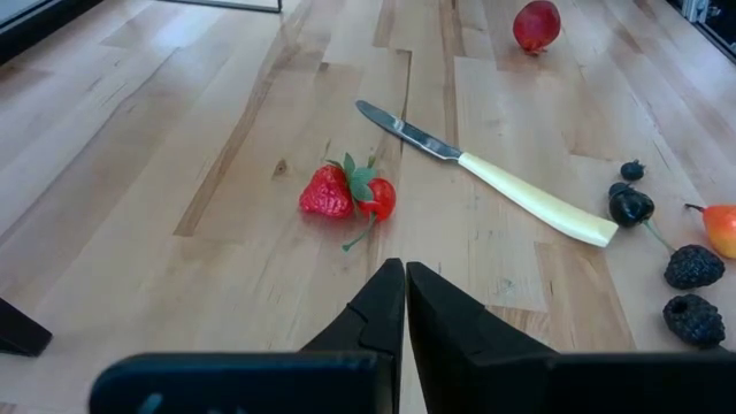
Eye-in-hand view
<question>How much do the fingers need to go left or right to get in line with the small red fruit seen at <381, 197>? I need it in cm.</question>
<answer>From here, 0.5 cm to the left.</answer>
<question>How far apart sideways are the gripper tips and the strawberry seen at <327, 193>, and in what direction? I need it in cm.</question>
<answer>Just about 3.7 cm to the left.</answer>
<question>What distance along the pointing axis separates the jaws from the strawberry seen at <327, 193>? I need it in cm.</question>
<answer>The strawberry seen at <327, 193> is 11.4 cm ahead.</answer>
